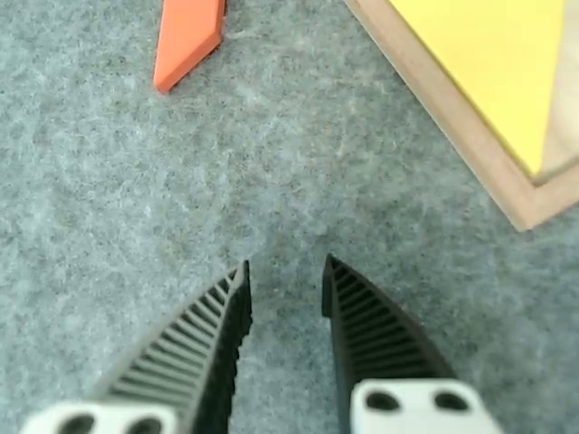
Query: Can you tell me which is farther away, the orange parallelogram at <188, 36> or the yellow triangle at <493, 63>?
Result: orange parallelogram
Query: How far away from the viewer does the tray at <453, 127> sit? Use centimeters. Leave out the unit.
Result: 14.3
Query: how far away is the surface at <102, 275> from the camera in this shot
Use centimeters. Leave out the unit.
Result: 16.1
